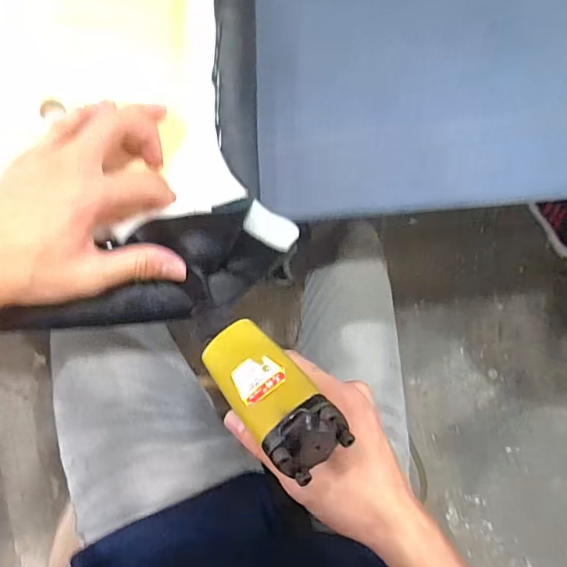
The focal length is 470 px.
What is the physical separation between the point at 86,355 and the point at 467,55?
0.49 metres

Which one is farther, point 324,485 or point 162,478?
point 162,478

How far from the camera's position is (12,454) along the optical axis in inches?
39.94

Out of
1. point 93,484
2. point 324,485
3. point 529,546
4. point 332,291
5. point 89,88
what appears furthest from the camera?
point 529,546

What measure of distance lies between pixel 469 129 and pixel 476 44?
8.3 centimetres

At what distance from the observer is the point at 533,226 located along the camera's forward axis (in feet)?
4.36

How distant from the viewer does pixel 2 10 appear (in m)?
0.35

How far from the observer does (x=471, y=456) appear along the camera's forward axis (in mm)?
1293

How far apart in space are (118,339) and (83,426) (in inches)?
4.12

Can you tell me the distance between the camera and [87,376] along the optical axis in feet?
1.54

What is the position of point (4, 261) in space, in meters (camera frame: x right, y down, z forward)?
(-0.165, -0.013, 0.263)

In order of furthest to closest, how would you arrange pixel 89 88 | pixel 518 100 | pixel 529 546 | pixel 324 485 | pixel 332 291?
pixel 529 546, pixel 332 291, pixel 518 100, pixel 89 88, pixel 324 485

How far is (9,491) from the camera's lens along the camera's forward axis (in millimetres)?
1009

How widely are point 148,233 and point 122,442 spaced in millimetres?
242

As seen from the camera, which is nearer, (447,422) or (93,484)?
(93,484)

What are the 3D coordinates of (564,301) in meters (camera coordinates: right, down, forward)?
(0.772, 0.057, 1.359)

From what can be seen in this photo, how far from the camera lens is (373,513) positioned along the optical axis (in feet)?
0.91

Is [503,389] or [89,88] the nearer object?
[89,88]

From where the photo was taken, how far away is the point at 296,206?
1.364 feet

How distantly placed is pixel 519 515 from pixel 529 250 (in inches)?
28.65

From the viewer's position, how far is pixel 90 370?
1.553ft

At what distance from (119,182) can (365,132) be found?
0.25 meters

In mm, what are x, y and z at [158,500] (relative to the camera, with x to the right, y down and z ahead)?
(-125, 215, 442)
